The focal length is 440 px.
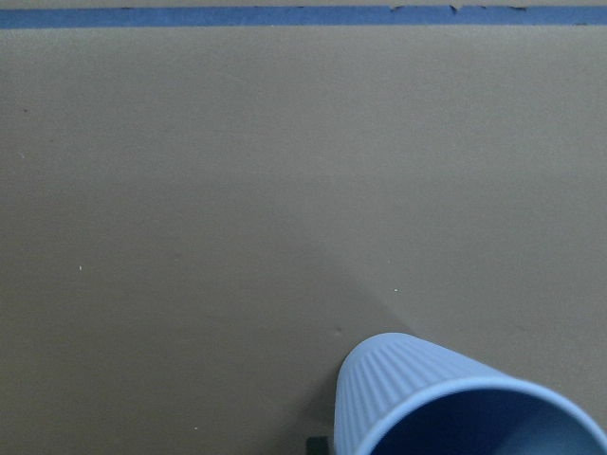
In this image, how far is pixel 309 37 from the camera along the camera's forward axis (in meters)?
0.223

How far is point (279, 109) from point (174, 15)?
0.071 metres

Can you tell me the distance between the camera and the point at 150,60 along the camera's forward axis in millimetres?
223

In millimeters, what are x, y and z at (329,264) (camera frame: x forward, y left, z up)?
(222, -13, -18)

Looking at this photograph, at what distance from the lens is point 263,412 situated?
222 mm

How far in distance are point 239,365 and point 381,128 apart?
13.9 centimetres

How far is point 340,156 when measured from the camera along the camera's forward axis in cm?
22.3

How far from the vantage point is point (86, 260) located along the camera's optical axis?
222 mm

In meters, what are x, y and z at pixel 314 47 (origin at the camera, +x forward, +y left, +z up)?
(0.223, -0.005, 0.092)

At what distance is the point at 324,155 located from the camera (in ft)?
0.730

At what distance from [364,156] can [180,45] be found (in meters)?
0.109

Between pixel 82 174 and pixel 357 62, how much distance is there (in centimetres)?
15.0

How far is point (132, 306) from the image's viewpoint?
22.2cm

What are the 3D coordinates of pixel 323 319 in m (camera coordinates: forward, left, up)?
(0.222, -0.010, -0.045)

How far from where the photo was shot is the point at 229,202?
0.223m

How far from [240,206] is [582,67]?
18.8 cm

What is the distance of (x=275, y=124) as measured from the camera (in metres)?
0.223

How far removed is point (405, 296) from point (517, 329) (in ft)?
0.194
